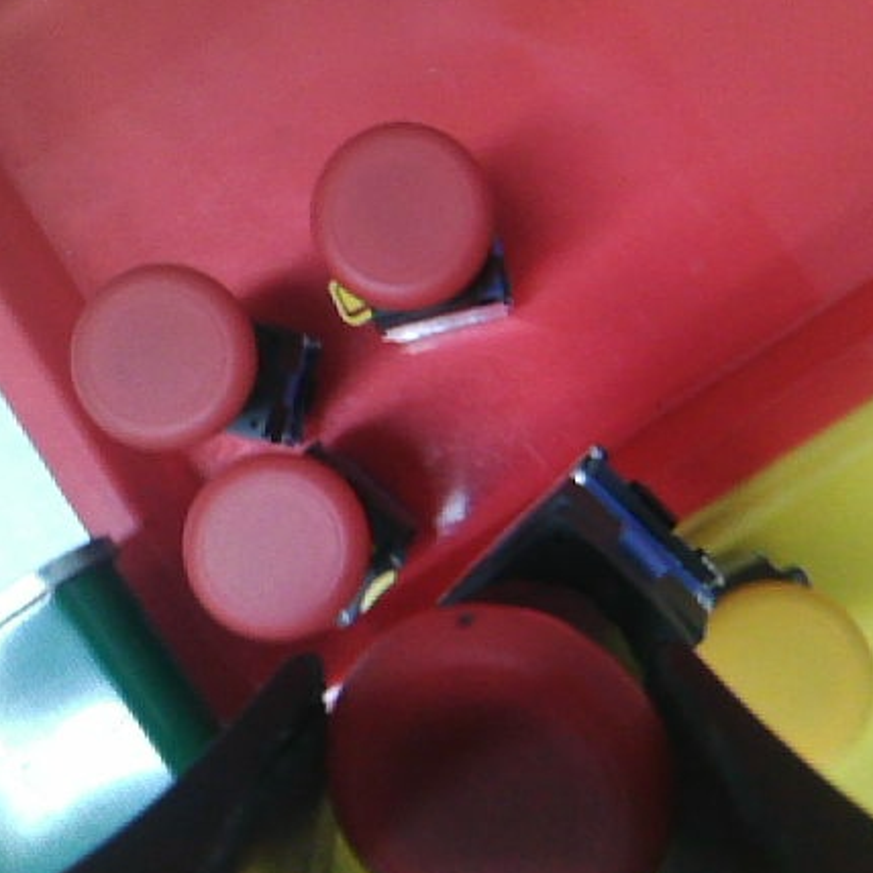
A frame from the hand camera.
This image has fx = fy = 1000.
Should the camera pan left to bring the red plastic tray at (769, 194) to the centre of the shot?
No

Which edge of the photo, left or right, is the red plastic tray at (769, 194) nearer to?
Right

